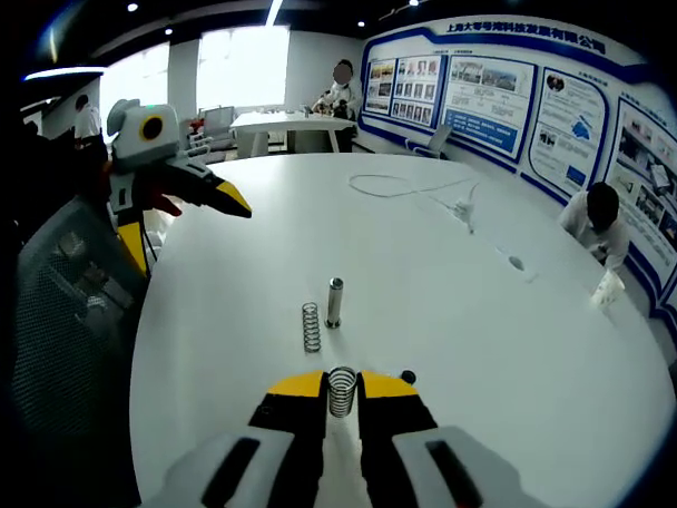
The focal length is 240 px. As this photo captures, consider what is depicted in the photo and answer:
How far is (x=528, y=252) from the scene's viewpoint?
39.5 centimetres

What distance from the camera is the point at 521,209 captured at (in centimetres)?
62.2

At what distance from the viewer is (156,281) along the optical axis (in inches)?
9.78

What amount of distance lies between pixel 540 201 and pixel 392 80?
2941mm

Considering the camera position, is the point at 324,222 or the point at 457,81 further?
the point at 457,81

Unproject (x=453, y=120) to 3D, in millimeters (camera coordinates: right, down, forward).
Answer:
(1332, -1574, 2179)

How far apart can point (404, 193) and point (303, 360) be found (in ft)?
1.531

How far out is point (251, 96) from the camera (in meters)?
3.412

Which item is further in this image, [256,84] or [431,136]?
[256,84]

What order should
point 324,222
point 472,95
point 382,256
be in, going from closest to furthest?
point 382,256 < point 324,222 < point 472,95

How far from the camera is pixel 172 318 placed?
21.0 centimetres

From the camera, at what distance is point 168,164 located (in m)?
0.195

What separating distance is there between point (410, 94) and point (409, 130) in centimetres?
59.2

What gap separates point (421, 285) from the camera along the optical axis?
0.944ft

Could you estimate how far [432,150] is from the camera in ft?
7.649

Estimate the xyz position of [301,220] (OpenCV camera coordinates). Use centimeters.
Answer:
(-6.4, -5.8, 39.4)

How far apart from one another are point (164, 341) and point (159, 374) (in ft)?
0.132

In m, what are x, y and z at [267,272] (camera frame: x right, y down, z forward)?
(-0.089, 0.023, 0.286)

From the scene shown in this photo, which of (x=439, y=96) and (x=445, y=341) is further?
(x=439, y=96)

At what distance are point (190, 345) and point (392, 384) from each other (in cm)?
20.4

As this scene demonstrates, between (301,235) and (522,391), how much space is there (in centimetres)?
36.8

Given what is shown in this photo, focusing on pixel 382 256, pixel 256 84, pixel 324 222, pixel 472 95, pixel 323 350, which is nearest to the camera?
pixel 323 350

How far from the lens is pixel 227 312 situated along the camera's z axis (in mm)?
229
